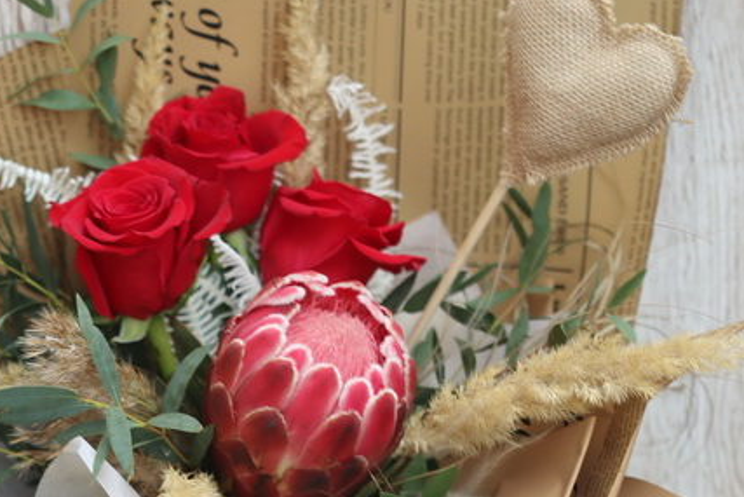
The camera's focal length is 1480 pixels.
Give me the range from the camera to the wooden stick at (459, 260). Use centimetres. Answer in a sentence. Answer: The depth of the wooden stick at (459, 260) is 60.0 centimetres.
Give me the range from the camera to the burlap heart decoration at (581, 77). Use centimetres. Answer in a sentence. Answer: The depth of the burlap heart decoration at (581, 77) is 58.1 centimetres.
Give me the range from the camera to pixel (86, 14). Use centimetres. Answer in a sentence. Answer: The depth of pixel (86, 14) is 65.0 centimetres.
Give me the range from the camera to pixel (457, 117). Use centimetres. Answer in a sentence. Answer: The depth of pixel (457, 117) is 67.1 centimetres.
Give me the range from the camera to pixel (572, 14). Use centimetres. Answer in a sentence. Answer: The depth of pixel (572, 14) is 58.3 centimetres.
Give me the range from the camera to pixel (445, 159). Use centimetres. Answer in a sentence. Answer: The depth of pixel (445, 159) is 67.5 centimetres.
